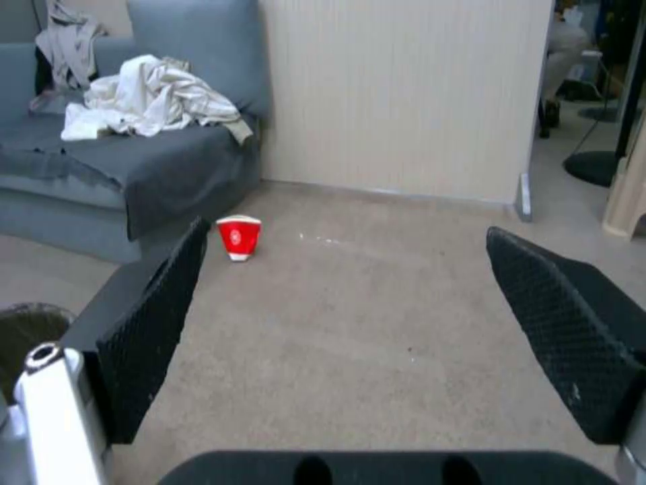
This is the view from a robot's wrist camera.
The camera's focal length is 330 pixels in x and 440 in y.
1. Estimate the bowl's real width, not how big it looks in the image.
My estimate is 13.1 centimeters.
